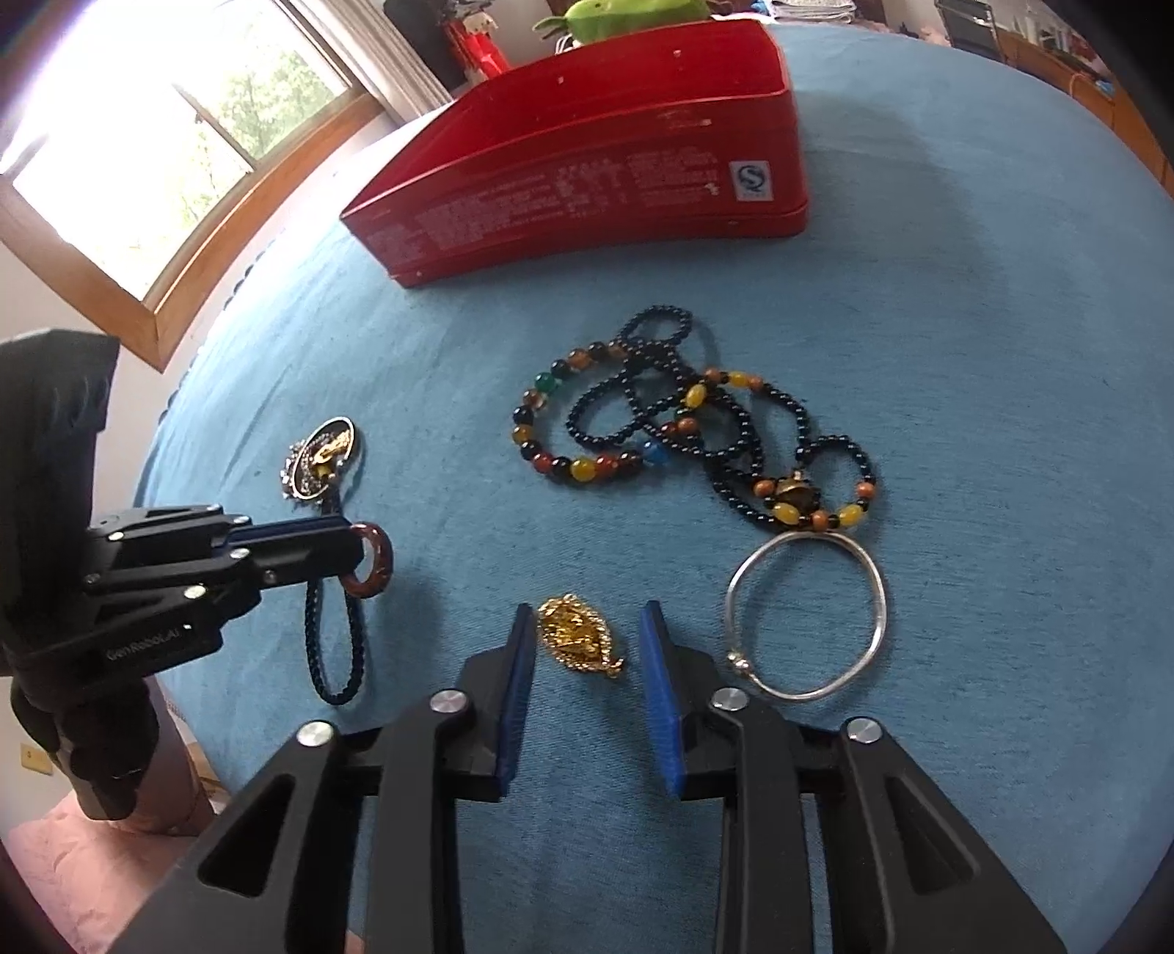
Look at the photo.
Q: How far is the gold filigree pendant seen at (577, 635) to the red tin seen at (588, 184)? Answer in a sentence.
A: A string stretched from the gold filigree pendant to the red tin would measure 17.8 cm.
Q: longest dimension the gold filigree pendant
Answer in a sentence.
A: Judging from the image, the gold filigree pendant is about 2.9 cm long.
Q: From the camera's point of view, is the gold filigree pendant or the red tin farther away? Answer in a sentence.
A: Of the red tin and the gold filigree pendant, the one with the larger depth is the red tin.
